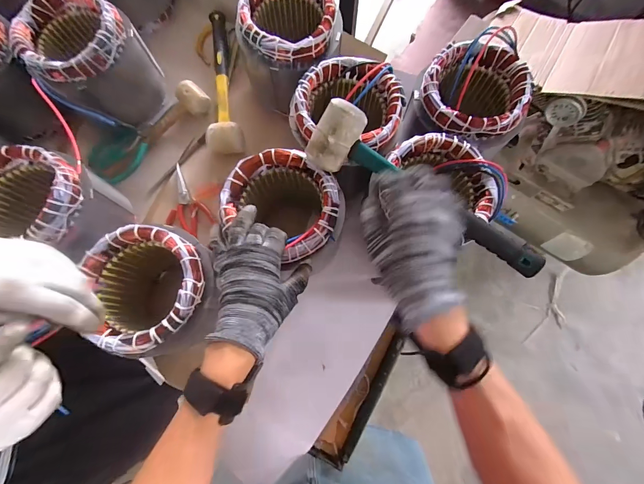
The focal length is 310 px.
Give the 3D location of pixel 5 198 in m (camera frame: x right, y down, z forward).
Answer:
(-0.415, -0.057, 0.412)

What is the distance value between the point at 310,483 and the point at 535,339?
120.7 centimetres

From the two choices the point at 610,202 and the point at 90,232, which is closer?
the point at 90,232

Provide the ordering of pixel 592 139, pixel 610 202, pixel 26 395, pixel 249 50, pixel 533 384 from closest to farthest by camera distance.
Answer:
pixel 26 395, pixel 249 50, pixel 592 139, pixel 610 202, pixel 533 384

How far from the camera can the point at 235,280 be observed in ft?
1.067

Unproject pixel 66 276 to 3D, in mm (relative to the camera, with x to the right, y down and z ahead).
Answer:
(-231, 32, 285)

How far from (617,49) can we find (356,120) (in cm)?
75.5

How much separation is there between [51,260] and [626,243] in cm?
126.5

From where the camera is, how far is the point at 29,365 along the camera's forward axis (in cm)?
24.8

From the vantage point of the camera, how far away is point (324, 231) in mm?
363

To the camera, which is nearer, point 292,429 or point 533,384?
point 292,429

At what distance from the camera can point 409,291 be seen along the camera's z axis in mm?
279

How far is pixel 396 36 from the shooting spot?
158.9cm

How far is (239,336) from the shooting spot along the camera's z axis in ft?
0.965

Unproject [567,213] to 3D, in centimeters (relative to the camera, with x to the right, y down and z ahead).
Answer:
(88.2, -10.3, 112.9)

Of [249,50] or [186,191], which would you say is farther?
[186,191]

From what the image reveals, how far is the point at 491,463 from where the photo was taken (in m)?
0.272

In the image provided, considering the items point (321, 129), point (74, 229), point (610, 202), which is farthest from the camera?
point (610, 202)

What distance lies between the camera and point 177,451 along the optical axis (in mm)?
259

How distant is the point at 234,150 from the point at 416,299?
0.395 m

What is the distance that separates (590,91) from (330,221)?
0.690 metres

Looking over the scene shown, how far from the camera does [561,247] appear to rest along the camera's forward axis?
1.046 metres
